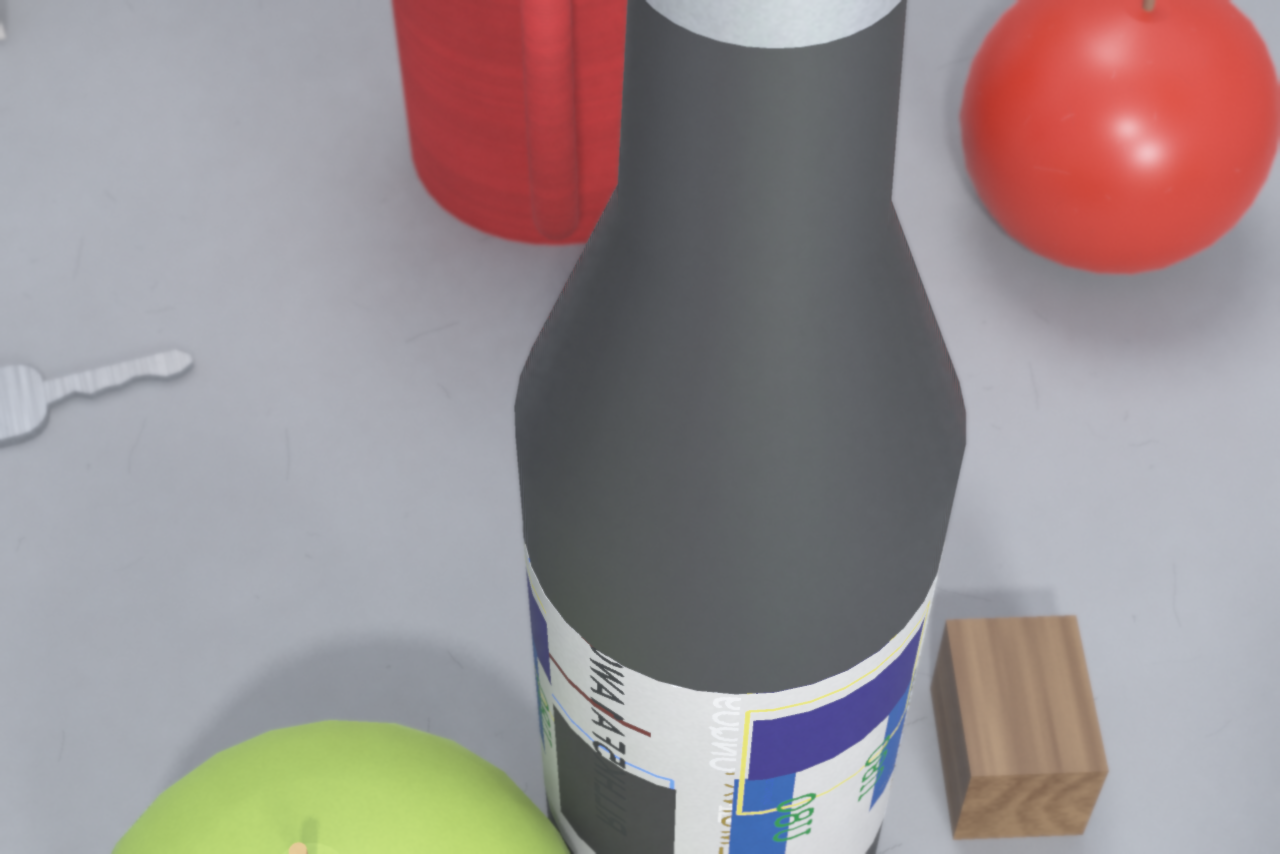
Verify: the point at (536, 431) has smaller depth from the camera than the block at (1017, 727). Reply YES or NO.
YES
With the point at (762, 600) as zero, what's the depth of the point at (288, 745)? Measure in cm. Tell me briefly.
Looks like 6.3 centimetres.
Compare the depth of the point at (1104, 661) and the point at (1276, 35). Which is farther? Answer in a sentence.
It would be the point at (1276, 35).
Can you tell me which is farther away, the point at (640, 409) or the point at (352, 713)? Answer in a sentence.
It would be the point at (352, 713).
Length of the straight line joining the block at (1017, 727) and the point at (762, 600)? Measure in cm. Tell me briefly.
Somewhere around 13.2 centimetres.
